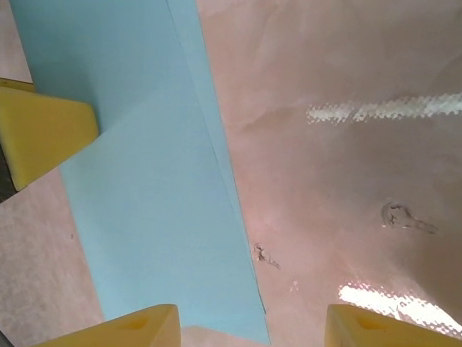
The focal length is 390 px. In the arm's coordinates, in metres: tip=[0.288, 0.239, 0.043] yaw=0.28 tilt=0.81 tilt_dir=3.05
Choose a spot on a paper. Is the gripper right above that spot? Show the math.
Paper: pixel (132, 130)
Going straight down, the gripper lands at: (335, 275)
Offset right in the image ≈ -0.110 m
Offset up in the image ≈ 0.038 m
Image right, in the arm's axes = (cos(yaw), sin(yaw)) = (cos(0.28), sin(0.28)) = (0.961, 0.276)
Image up, in the arm's axes = (-sin(yaw), cos(yaw)) = (-0.276, 0.961)
Move = offset right × image right + offset up × image up = -0.110 × (0.961, 0.276) + 0.038 × (-0.276, 0.961) = (-0.116, 0.006) m
New position = tip + move = (0.288, 0.239) + (-0.116, 0.006) = (0.172, 0.245) m
Distance to move = √((-0.116)² + 0.006²) = 0.116 m
Lined up (within 0.02 m)? 0.116 ≥ 0.02, so no
